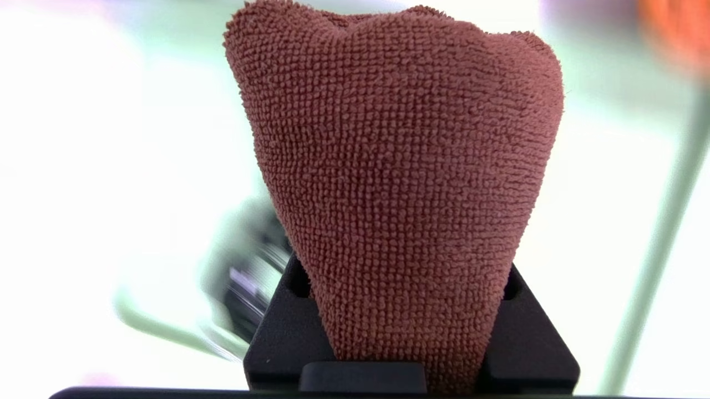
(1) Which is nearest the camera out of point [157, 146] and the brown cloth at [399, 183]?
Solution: The brown cloth at [399, 183], by the look of it.
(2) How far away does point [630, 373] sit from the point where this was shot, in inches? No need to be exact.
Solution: I'd estimate 9 inches.
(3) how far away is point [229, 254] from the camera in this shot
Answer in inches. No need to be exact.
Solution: 11 inches, roughly.
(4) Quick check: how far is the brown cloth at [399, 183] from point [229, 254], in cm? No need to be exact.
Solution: I get 25 centimeters.
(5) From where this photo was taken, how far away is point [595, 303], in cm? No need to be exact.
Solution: Around 23 centimeters.
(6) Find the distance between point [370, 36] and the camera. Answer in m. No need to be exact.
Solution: 0.06 meters.
